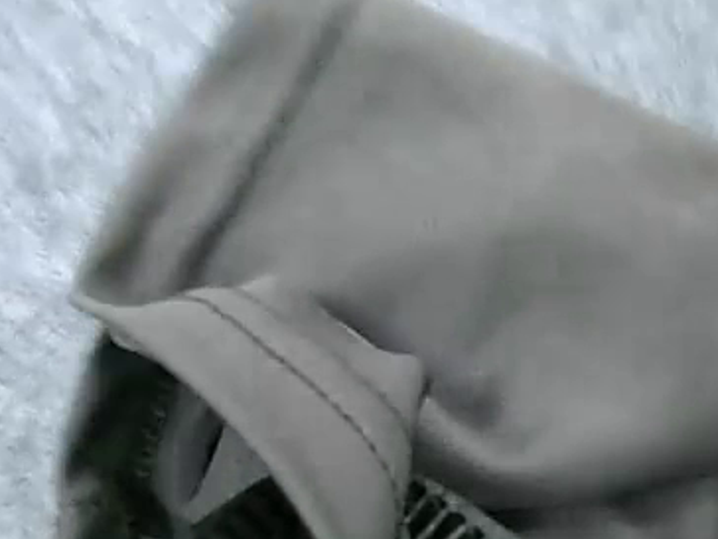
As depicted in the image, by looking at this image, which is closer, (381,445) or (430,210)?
(381,445)

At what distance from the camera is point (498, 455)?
0.481 ft

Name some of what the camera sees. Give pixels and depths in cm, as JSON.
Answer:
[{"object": "shirt", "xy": [626, 326], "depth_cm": 15.4}]

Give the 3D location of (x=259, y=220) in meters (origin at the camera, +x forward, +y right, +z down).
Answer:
(0.160, -0.018, -0.009)

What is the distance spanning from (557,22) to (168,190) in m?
0.09

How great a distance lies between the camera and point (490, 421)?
0.15 meters

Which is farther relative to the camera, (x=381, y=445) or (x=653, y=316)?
(x=653, y=316)

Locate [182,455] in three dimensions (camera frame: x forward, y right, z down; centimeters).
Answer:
(14.5, -2.9, 3.0)

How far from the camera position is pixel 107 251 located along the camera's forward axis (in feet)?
0.53

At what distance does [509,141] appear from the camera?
0.16 meters

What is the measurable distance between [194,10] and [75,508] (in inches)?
3.95

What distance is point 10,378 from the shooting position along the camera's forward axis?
0.535ft

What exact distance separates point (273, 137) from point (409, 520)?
7.6 cm

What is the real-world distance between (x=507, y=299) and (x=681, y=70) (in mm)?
72

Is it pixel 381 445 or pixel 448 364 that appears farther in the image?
pixel 448 364

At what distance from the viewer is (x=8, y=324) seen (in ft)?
0.54

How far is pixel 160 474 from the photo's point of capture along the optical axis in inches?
5.71

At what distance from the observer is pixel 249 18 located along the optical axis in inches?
6.65
